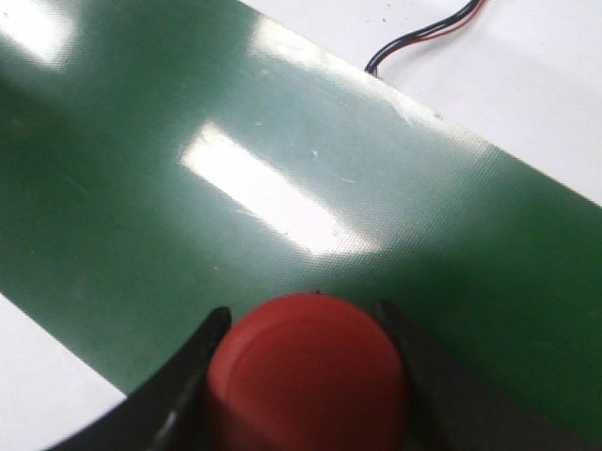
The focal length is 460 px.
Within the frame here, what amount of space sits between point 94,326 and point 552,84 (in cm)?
23.4

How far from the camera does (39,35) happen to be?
19.5cm

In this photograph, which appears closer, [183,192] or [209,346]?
[209,346]

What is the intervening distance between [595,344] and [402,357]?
9.7 cm

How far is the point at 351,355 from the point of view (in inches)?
3.36

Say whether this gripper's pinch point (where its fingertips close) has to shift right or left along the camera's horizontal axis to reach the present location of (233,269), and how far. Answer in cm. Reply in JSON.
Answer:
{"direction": "left", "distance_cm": 2.6}

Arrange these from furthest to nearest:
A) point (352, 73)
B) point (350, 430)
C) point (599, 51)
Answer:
point (599, 51), point (352, 73), point (350, 430)

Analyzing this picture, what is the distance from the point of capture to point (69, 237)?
18.1 centimetres

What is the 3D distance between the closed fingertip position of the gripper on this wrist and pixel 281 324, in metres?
0.031

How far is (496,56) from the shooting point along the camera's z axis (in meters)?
0.236

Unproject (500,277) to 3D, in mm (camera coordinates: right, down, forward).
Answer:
(68, 21, 156)

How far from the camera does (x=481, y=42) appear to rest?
238 mm

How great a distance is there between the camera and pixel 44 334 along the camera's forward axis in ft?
0.833

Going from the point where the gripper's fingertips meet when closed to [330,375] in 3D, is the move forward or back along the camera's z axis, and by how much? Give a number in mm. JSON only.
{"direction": "back", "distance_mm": 33}

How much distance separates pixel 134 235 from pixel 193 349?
9.5 centimetres

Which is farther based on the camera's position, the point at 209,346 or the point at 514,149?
the point at 514,149

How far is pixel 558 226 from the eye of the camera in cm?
15.4

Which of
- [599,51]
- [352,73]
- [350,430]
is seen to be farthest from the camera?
[599,51]

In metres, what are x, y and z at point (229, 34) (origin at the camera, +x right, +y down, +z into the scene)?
(-0.026, -0.070, 0.181)

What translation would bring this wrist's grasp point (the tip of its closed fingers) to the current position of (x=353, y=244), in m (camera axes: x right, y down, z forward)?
(0.017, -0.021, 0.047)

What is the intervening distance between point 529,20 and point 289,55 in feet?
0.457

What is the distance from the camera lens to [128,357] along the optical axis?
6.73 inches

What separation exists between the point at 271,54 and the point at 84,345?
0.130 m

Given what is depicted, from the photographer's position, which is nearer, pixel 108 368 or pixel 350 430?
pixel 350 430

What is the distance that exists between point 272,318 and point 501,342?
9.9 centimetres

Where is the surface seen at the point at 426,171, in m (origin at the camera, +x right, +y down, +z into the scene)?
(0.045, -0.015, 0.163)

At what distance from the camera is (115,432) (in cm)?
6.7
